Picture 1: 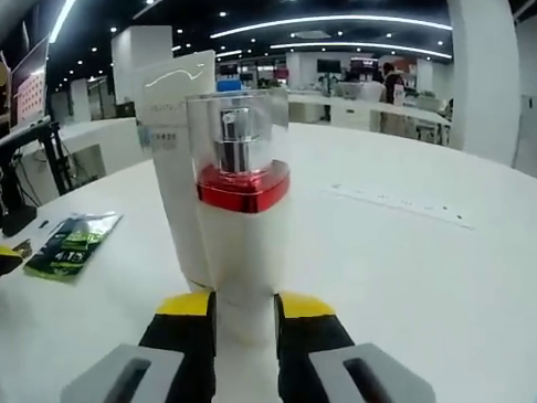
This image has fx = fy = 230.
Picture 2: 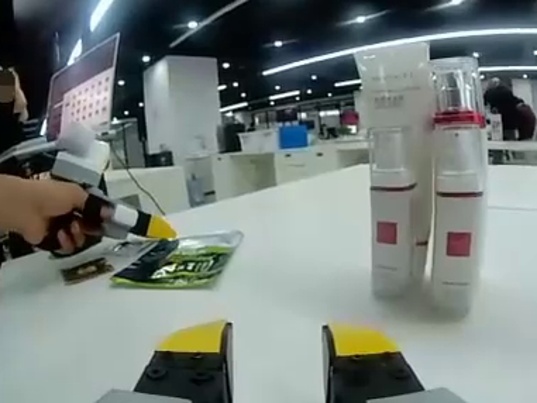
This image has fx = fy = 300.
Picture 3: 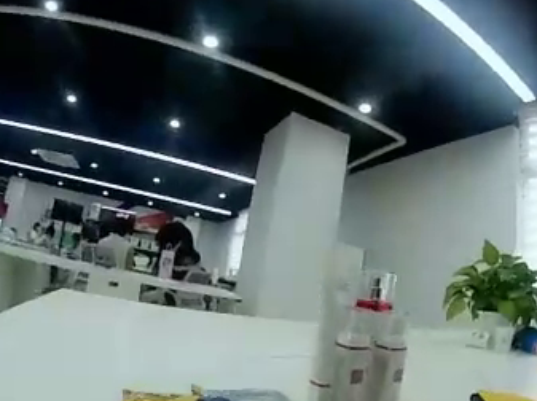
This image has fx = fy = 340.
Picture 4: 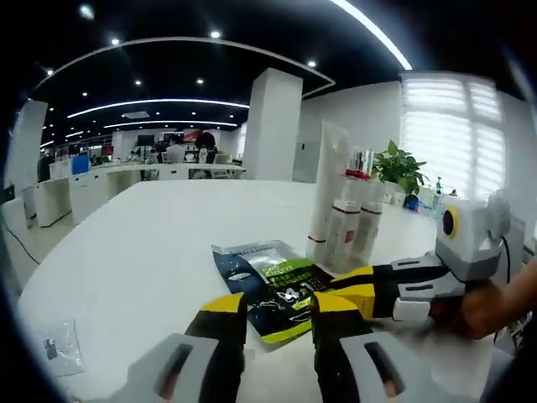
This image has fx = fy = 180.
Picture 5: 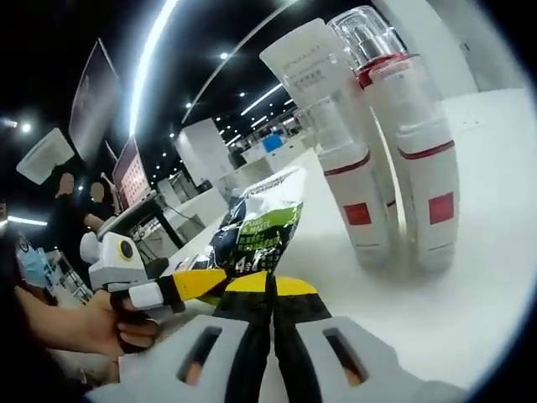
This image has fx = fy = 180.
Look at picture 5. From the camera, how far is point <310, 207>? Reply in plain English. The estimated depth of point <310, 207> from the camera is 27.2 centimetres.
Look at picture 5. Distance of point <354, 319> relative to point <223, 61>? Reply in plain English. The vector from point <223, 61> to point <354, 319> has a length of 367.9 centimetres.
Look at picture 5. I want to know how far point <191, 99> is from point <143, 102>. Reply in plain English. distance from point <191, 99> to point <143, 102> is roughly 125.3 centimetres
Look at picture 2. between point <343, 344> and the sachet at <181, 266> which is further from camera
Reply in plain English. Of point <343, 344> and the sachet at <181, 266>, the one farther from the camera is the sachet at <181, 266>.
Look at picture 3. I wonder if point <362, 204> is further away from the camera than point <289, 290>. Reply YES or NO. YES
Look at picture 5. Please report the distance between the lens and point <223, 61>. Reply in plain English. Looking through the camera, point <223, 61> is about 249.7 centimetres away.
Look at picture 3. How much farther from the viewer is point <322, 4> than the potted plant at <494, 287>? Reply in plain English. Point <322, 4> is farther from the camera than the potted plant at <494, 287> by 124.8 centimetres.
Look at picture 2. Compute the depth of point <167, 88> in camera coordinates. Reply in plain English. The picture puts point <167, 88> at a depth of 442.0 centimetres.
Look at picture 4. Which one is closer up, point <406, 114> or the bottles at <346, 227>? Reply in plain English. Depth-wise, of point <406, 114> and the bottles at <346, 227>, the nearer is the bottles at <346, 227>.
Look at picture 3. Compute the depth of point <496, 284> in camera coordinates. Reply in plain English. Relative to the camera, point <496, 284> sits at a depth of 88.9 centimetres.
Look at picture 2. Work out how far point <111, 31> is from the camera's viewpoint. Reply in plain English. Point <111, 31> is at a depth of 332.8 centimetres.
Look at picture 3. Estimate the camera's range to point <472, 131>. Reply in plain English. Point <472, 131> appears at a camera distance of 290.4 centimetres.
